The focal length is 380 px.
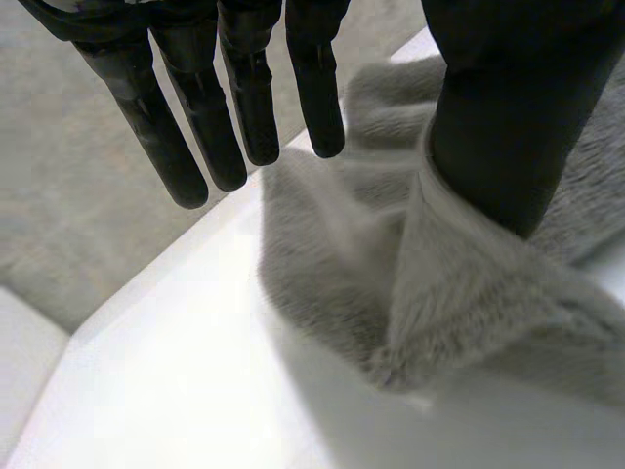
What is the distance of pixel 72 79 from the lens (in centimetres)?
54.7

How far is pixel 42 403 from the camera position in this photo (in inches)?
17.44

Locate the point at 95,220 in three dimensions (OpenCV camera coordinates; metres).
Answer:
(-0.344, -0.028, 0.601)

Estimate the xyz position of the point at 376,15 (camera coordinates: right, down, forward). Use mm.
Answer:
(110, -390, 667)

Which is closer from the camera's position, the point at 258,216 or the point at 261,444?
the point at 261,444

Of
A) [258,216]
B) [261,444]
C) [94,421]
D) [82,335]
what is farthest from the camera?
[82,335]

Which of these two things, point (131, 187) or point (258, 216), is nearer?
point (258, 216)

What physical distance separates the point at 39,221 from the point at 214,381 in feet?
1.643

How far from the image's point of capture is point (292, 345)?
0.218 meters

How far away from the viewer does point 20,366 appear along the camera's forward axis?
477mm

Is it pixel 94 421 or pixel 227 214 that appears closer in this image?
pixel 94 421

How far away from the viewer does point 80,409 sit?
349mm

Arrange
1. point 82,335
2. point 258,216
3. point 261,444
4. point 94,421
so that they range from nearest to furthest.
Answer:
point 261,444 < point 94,421 < point 258,216 < point 82,335

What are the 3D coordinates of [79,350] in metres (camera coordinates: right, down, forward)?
(-0.317, 0.153, 0.515)

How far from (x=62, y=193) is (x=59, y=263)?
0.111m

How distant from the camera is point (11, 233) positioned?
0.568m

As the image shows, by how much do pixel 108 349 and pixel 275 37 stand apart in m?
0.520

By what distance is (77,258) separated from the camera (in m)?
0.606

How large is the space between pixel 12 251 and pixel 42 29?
0.322m

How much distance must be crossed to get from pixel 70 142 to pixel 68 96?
0.213ft

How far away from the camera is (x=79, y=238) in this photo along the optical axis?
60.1 centimetres

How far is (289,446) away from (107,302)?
564 mm

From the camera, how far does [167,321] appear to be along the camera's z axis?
0.377 metres
